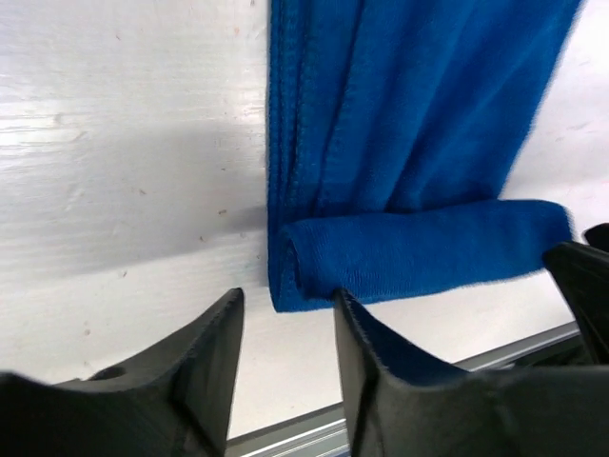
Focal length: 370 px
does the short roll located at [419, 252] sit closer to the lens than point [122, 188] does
no

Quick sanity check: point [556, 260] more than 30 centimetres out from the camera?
no

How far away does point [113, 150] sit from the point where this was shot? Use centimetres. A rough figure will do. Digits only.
13

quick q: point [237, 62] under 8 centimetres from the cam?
no

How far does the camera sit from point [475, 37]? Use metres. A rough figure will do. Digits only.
0.15

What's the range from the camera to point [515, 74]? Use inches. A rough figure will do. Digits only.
6

